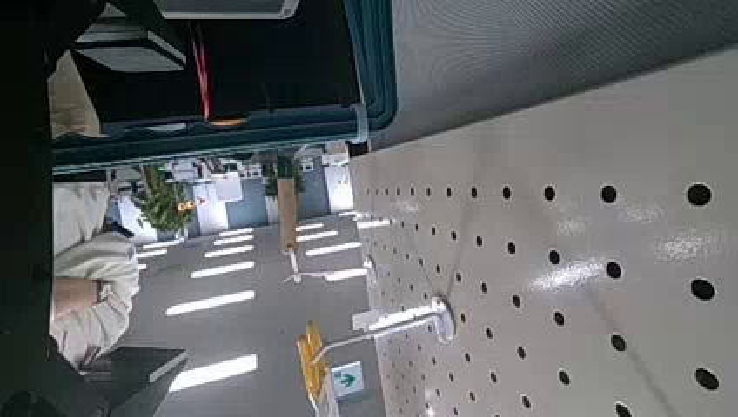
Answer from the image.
direct distance the spot at pixel column 474, row 37–the handle bar @ column 209, row 139 (cm): 18.0
measured depth of the spot at pixel column 166, row 367 (cm): 11.6
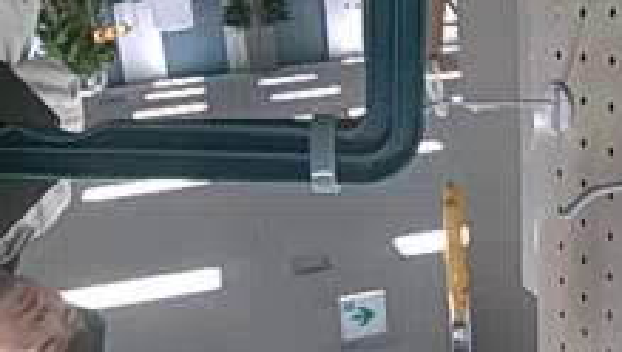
direct distance the spot at pixel column 197, row 202–the spot at pixel column 288, row 80 (cm): 361.4
measured depth of the spot at pixel column 362, row 245 (cm): 363.2
